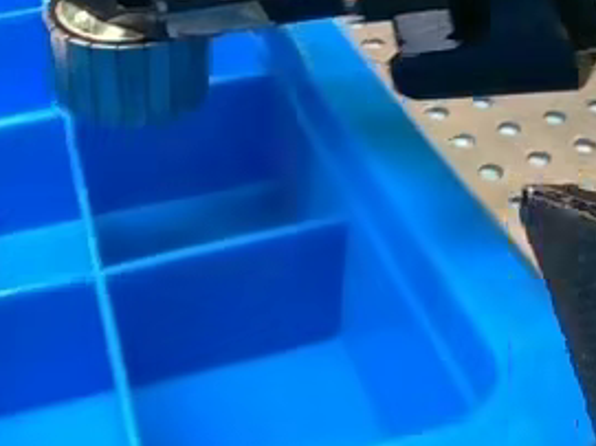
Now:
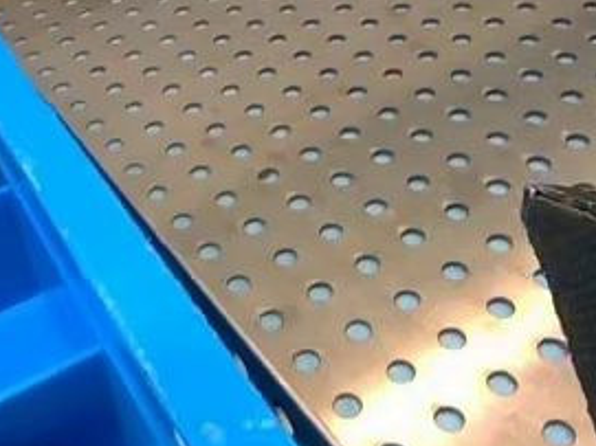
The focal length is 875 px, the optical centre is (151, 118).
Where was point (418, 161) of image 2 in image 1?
hidden
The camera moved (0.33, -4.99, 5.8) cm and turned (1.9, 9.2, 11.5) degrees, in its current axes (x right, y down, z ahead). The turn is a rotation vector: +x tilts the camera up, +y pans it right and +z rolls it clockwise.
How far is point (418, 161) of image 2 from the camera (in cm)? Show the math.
Match in image 1: hidden, so can't triangulate
Estimated depth ≈ 26.1 cm
